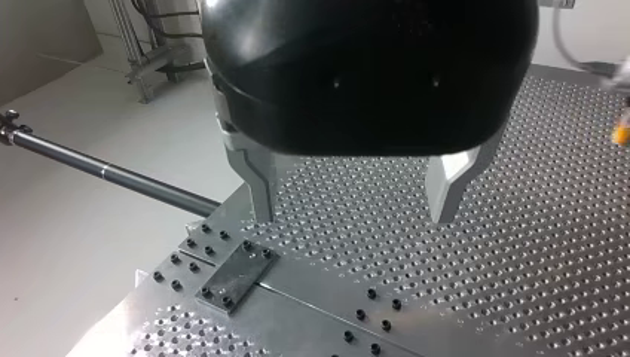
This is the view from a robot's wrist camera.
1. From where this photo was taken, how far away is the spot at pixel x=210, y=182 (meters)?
The spot at pixel x=210, y=182 sits about 1.87m away.
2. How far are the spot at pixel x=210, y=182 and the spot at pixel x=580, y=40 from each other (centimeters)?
Somewhere around 139cm.
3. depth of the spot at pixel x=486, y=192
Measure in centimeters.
It's 63cm away.
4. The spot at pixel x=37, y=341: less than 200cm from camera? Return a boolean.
True
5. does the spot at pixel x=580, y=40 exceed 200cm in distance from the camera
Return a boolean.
False
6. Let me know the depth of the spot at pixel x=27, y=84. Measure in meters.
Estimated at 2.48m.
